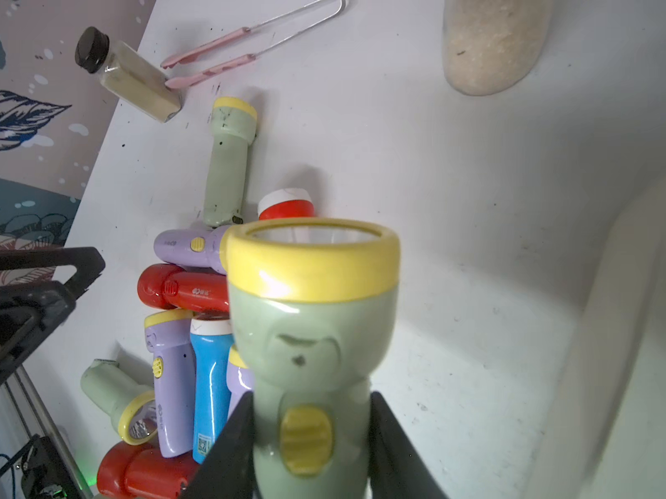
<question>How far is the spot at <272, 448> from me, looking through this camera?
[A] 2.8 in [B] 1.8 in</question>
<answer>[A]</answer>
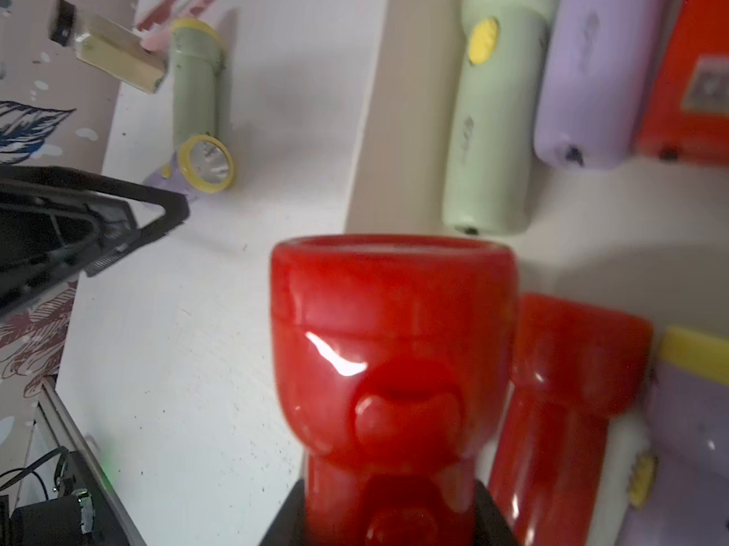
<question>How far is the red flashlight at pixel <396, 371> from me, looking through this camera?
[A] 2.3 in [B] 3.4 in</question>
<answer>[A]</answer>
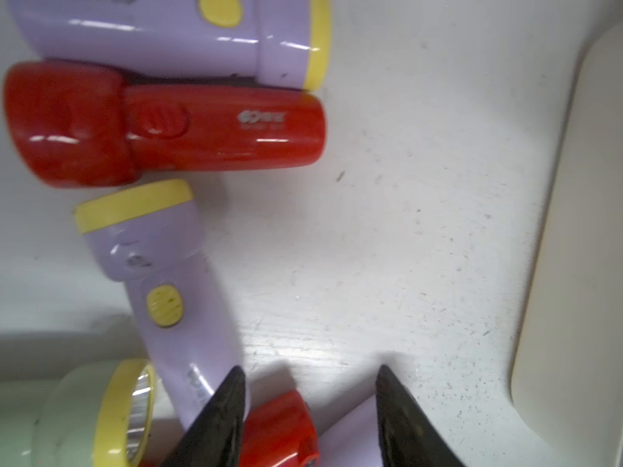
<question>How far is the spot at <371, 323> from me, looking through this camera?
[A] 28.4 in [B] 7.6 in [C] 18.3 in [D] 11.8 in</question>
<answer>[B]</answer>
